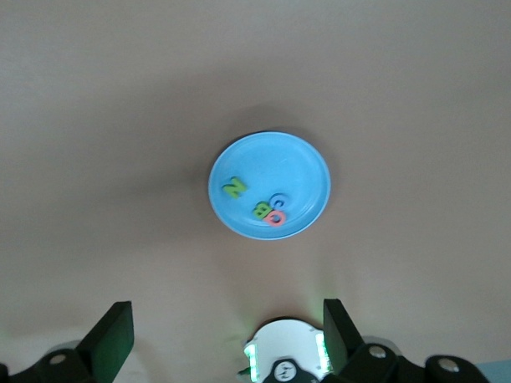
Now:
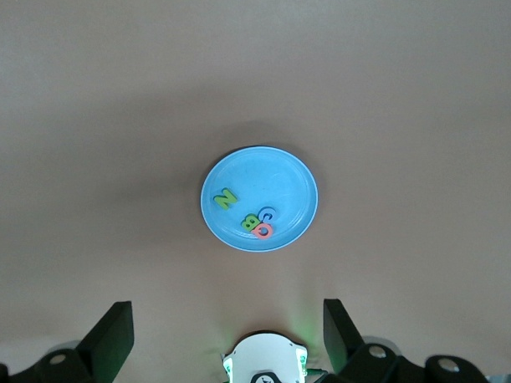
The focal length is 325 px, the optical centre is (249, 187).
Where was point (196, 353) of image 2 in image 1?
[217, 340]
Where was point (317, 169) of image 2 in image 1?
[328, 151]
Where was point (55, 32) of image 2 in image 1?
[50, 29]
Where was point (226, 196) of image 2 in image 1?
[235, 185]
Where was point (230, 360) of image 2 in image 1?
[251, 346]
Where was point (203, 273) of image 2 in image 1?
[218, 262]
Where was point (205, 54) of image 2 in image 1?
[202, 39]
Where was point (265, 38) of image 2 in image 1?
[263, 16]
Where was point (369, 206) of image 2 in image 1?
[385, 187]
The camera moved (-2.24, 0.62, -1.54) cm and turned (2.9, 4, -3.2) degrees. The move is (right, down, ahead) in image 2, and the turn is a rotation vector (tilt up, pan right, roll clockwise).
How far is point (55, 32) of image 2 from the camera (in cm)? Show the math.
In image 1: (50, 29)
Lens distortion: small
Without the rotation = (50, 29) rotated by (-2.9, -4, 3.2) degrees = (32, 31)
Shift in x = 32 - 55 = -23 px
Pixels from centre = 32 - 249 = -217 px
Depth = (focal length * move right - pixels from centre * move ahead) / shift = (325 * (-2.24) - (-217) * (-1.54)) / (-23) = (-728 - 334.18) / (-23) = -1062.18 / (-23) = 46.2 cm
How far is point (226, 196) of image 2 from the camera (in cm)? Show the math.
In image 1: (235, 185)
Lens distortion: small
Without the rotation = (235, 185) rotated by (-2.9, -4, 3.2) degrees = (212, 200)
Shift in x = 212 - 226 = -14 px
Pixels from centre = 212 - 249 = -37 px
Depth = (focal length * move right - pixels from centre * move ahead) / shift = (325 * (-2.24) - (-37) * (-1.54)) / (-14) = (-728 - 56.98) / (-14) = -784.98 / (-14) = 56.1 cm
